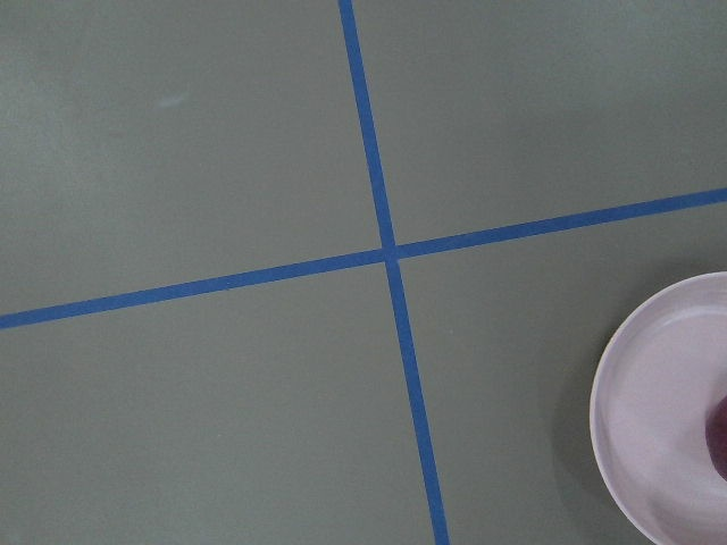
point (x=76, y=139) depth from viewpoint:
0.400 metres.
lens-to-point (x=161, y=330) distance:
0.390 metres.
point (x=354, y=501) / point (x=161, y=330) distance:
0.188 metres.
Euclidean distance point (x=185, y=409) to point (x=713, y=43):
0.480 metres.
